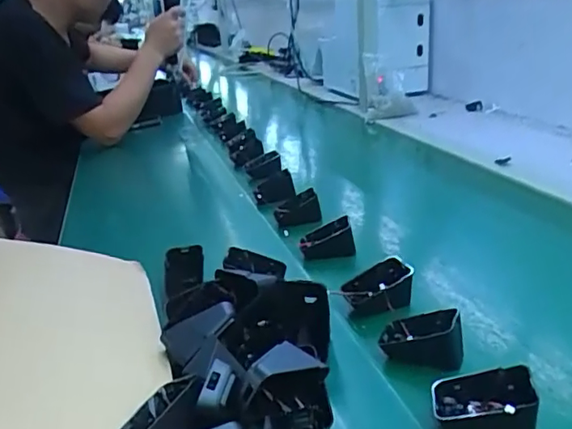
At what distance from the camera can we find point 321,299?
1.597 feet

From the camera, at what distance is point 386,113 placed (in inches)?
53.06

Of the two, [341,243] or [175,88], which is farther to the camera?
[175,88]

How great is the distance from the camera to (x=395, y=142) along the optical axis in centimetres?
133.5

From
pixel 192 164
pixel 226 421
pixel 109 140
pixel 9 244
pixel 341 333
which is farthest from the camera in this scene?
pixel 109 140

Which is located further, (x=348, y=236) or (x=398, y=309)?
(x=348, y=236)

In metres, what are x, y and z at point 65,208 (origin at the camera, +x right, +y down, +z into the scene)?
(-0.568, -0.015, 1.398)

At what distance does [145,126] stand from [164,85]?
140 millimetres

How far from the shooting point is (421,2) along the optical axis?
4.999 feet

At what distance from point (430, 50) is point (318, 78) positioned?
53.9 cm

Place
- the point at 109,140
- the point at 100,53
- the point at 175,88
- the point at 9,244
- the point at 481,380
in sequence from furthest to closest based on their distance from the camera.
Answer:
1. the point at 100,53
2. the point at 175,88
3. the point at 109,140
4. the point at 9,244
5. the point at 481,380

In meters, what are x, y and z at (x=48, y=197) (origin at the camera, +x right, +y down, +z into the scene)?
(-0.615, -0.045, 1.410)

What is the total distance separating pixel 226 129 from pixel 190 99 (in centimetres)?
60.9

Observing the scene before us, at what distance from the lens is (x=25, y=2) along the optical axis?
145.5 cm

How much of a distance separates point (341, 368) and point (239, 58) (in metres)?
2.493

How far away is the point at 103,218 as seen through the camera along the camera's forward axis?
142.4cm

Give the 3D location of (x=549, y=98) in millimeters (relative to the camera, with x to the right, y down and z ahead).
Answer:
(745, -328, 1555)

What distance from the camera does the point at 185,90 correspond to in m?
1.849

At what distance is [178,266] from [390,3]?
3.759 feet

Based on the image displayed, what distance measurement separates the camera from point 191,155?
1245mm

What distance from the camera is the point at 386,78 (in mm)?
1422

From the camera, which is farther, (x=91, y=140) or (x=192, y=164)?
(x=91, y=140)

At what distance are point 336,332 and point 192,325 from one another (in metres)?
0.139
